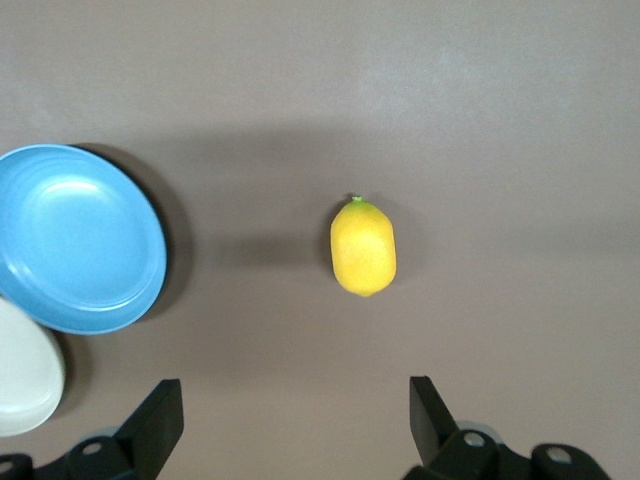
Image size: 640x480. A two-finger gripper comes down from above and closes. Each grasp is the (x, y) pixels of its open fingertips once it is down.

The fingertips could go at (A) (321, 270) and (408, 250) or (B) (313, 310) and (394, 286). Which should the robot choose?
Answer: A

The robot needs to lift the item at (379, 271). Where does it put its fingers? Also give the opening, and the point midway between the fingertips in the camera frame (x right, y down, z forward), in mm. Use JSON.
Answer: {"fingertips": [[320, 248], [404, 241]], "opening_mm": 77, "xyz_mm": [36, 3, 357]}

